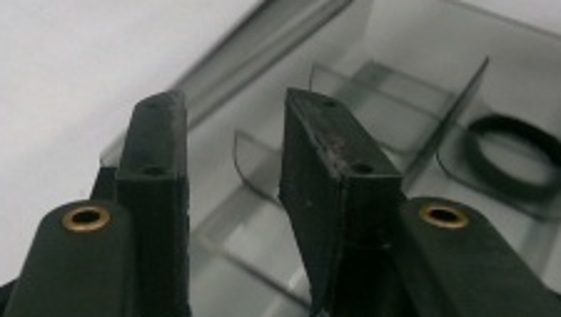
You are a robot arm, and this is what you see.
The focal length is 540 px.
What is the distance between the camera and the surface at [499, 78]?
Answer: 0.269m
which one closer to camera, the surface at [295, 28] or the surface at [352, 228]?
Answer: the surface at [352, 228]
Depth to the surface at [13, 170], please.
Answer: 0.202m
